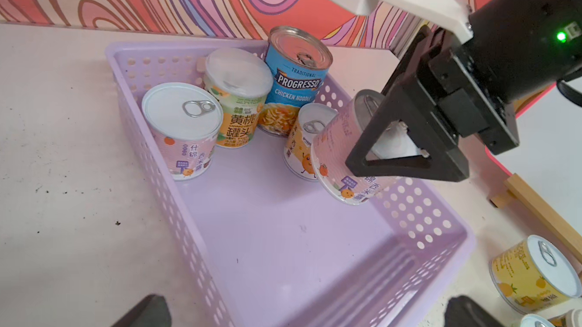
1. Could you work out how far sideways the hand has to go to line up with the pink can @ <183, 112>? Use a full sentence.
The lateral shift required before the jaws line up with the pink can @ <183, 112> is 0.120 meters to the left.
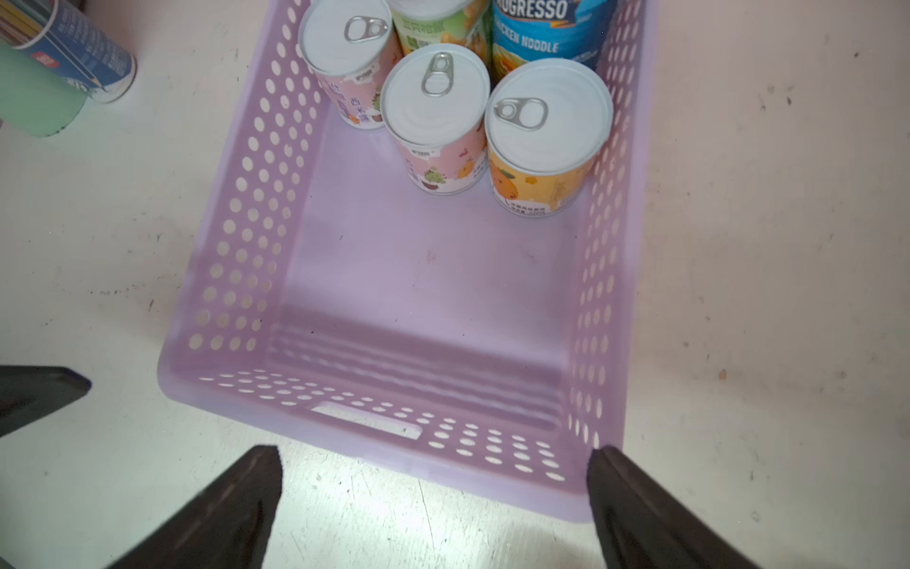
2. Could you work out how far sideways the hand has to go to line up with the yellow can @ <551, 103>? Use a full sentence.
The lateral shift required before the jaws line up with the yellow can @ <551, 103> is 0.068 meters to the right.
